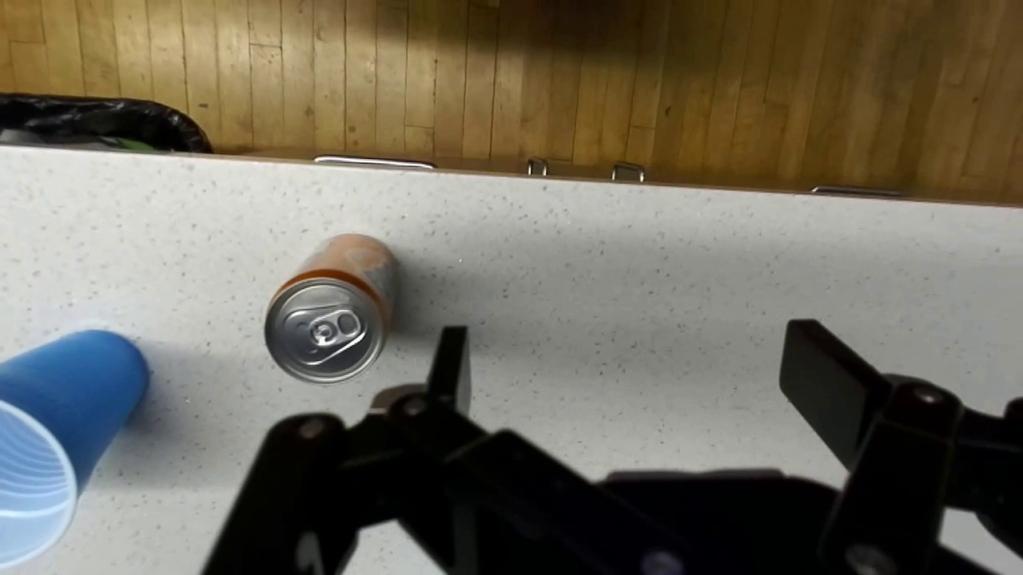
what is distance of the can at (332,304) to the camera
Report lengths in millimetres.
271
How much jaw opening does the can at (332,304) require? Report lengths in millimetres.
52
